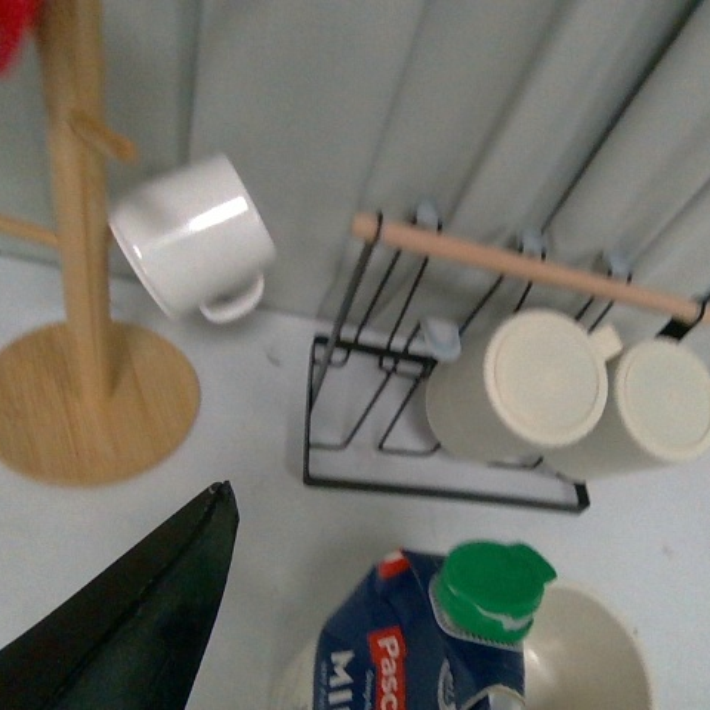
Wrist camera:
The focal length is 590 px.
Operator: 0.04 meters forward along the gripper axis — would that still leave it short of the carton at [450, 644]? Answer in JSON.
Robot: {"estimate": false}
